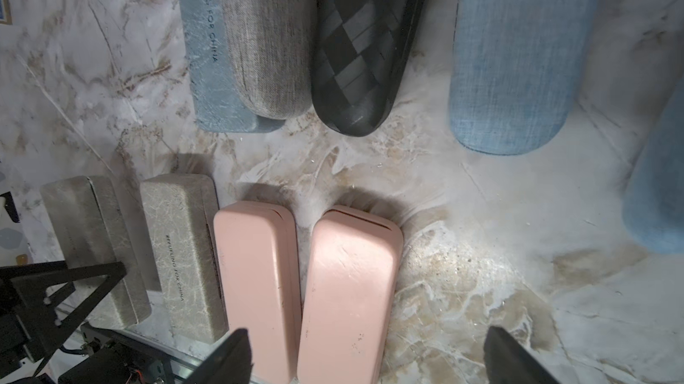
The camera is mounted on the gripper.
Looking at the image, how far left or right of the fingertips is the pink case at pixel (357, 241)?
Measured sideways from the fingers, the position of the pink case at pixel (357, 241) is 0.010 meters to the left.
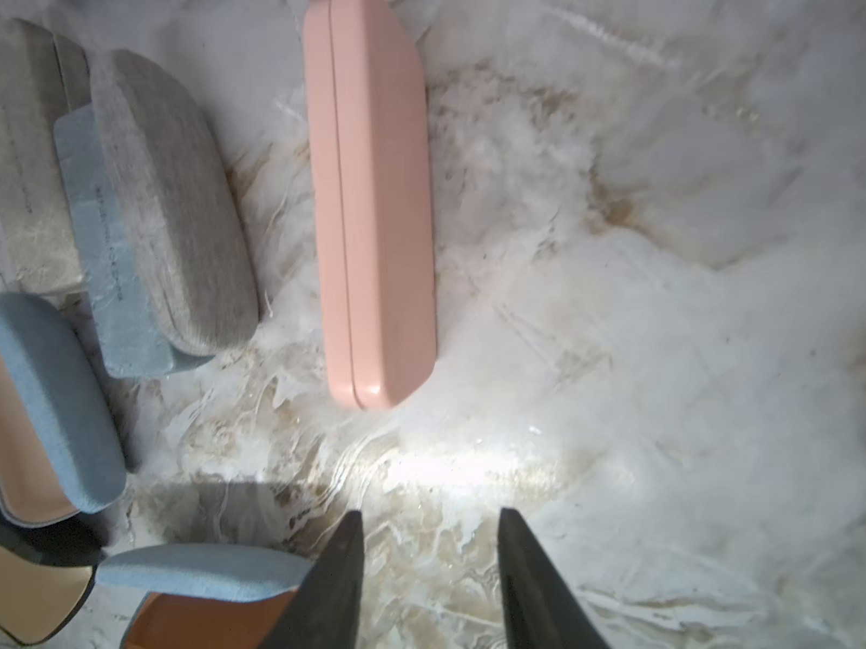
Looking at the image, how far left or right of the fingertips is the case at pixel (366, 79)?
Measured sideways from the fingers, the position of the case at pixel (366, 79) is 0.027 meters to the left.
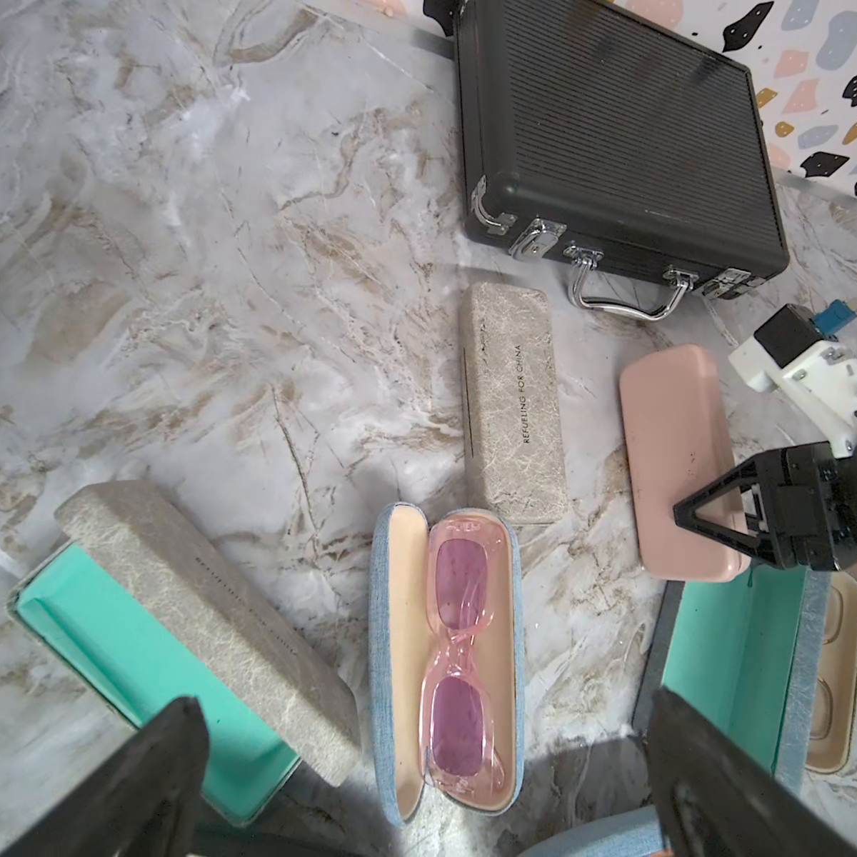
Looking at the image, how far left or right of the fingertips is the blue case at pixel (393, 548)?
Measured sideways from the fingers, the position of the blue case at pixel (393, 548) is 0.018 meters to the left.
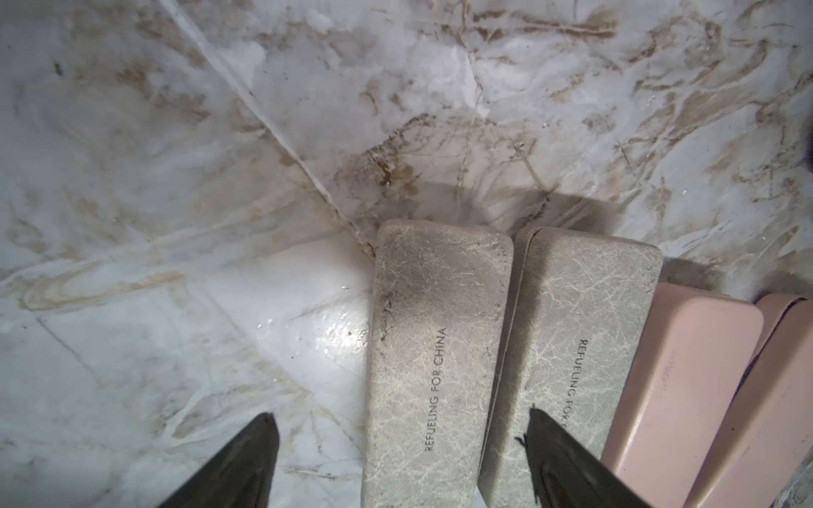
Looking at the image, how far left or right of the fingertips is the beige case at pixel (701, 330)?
Measured sideways from the fingers, the position of the beige case at pixel (701, 330) is 0.170 meters to the right.
